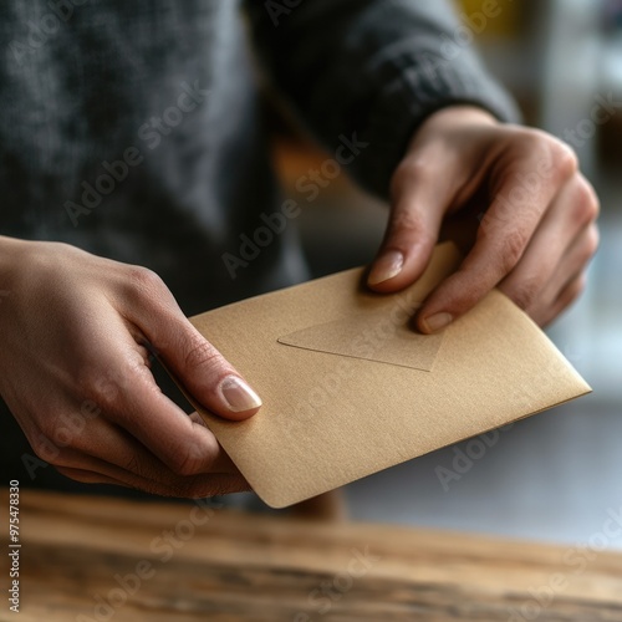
(1) What is the longest measurement of the kraft paper envelope at [371, 378], in inches?
Solution: about 5.9 inches
(2) Where along the depth axis is the kraft paper envelope at [371, 378], counting from the camera, in inches?
Solution: about 20.5 inches
